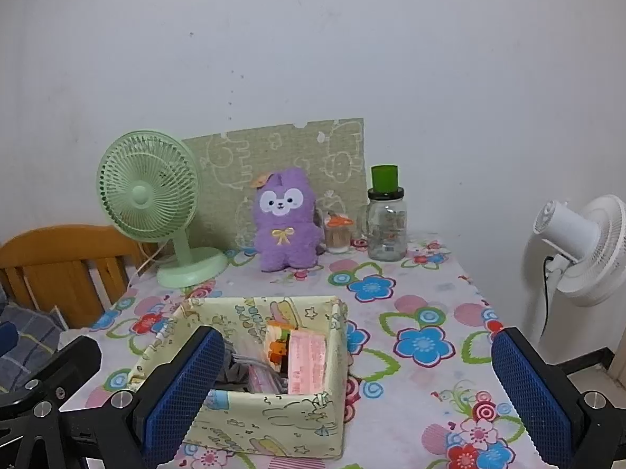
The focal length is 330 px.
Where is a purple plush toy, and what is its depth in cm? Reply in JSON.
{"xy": [287, 238], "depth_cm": 64.6}
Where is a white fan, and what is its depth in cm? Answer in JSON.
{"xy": [598, 241], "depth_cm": 62.2}
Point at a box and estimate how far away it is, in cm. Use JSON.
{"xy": [237, 422], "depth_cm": 23.9}
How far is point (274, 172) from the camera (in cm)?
73.5
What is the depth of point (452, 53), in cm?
66.0
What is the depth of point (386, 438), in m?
0.285
